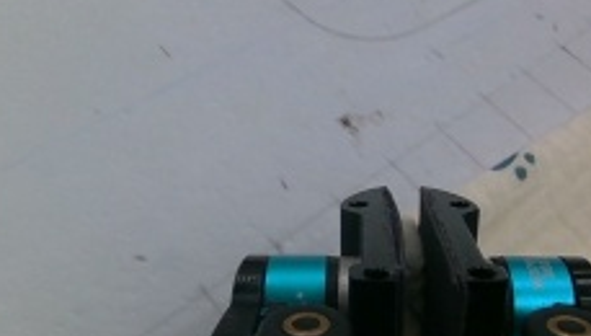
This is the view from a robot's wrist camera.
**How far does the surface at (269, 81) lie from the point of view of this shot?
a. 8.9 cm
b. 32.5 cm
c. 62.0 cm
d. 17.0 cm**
d

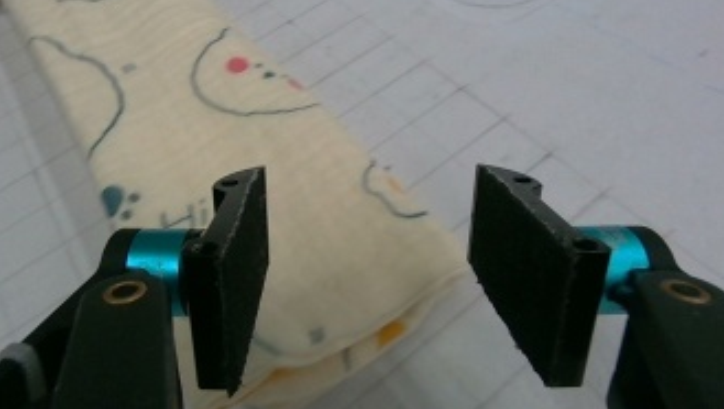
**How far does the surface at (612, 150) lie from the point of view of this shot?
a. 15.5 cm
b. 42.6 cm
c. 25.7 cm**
a

